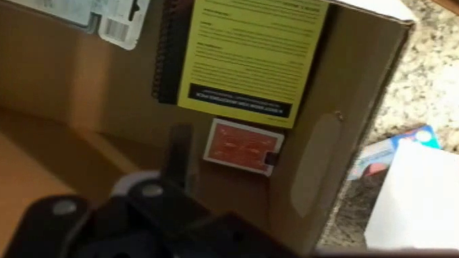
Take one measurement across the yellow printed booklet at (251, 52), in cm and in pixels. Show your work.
Physical size: about 14.0 cm
Edges: (188, 35), (310, 68)
Apparent size = sqrt((310 - 188)^2 + (68 - 35)^2) = 126 px
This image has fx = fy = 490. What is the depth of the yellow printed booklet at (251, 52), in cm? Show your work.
Distance from the camera = focal length * physical size / apparent size = 490 * 14.0 / 126 = 54.4 cm
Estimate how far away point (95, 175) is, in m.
0.58
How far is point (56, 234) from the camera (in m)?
0.10
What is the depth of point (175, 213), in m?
0.11
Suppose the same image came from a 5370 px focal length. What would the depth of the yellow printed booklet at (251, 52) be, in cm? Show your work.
Distance from the camera = focal length * physical size / apparent size = 5370 * 14.0 / 126 = 596.7 cm
